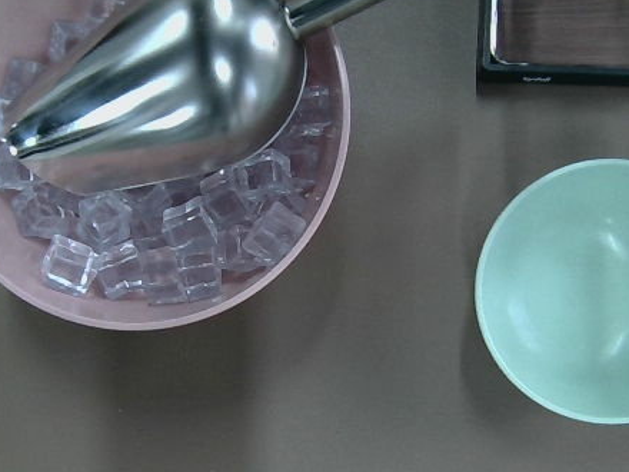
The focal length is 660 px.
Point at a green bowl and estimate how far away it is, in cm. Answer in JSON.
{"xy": [611, 279], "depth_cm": 38.7}
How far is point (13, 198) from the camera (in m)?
0.351
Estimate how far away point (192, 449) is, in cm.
40.0
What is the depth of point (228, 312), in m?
0.402
